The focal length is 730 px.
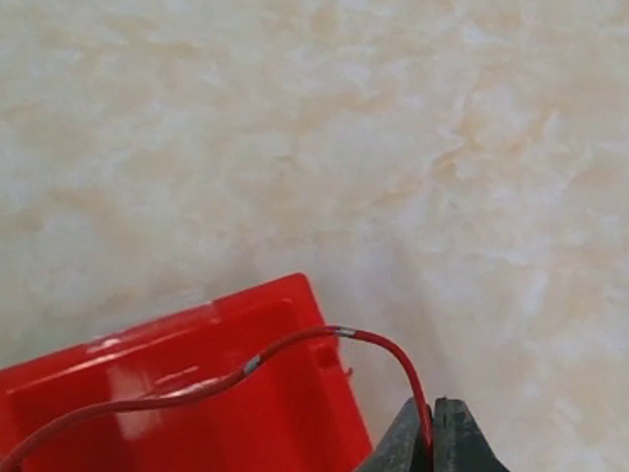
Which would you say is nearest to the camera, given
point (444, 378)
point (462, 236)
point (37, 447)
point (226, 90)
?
point (37, 447)

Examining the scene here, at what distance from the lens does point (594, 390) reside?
338 mm

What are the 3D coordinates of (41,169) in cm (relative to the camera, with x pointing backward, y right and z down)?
(-38.4, -12.8, -3.0)

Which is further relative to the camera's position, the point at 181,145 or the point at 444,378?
the point at 181,145

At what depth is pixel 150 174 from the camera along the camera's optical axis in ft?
1.254

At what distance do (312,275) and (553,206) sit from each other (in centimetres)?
13.0

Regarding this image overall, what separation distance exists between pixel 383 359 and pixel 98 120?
18.4 cm

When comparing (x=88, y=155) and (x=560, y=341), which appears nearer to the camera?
(x=560, y=341)

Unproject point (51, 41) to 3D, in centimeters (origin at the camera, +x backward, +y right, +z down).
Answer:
(-40.7, -12.8, -9.6)

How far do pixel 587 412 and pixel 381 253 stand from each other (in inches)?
5.07

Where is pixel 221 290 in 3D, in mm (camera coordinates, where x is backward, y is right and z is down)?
(-362, -42, 27)

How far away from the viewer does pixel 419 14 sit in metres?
0.411

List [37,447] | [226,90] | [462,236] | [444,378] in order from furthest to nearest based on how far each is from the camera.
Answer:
[226,90], [462,236], [444,378], [37,447]

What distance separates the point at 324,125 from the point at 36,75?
0.143 meters

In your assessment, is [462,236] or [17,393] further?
[462,236]

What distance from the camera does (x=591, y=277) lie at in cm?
35.8

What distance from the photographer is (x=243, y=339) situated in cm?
29.6

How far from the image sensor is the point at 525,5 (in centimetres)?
41.2

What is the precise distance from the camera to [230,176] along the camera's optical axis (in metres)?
0.381

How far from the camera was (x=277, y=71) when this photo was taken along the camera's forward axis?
0.400 metres

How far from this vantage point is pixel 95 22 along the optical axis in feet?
1.347

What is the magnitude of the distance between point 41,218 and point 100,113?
6.0 centimetres

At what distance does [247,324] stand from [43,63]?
198 mm
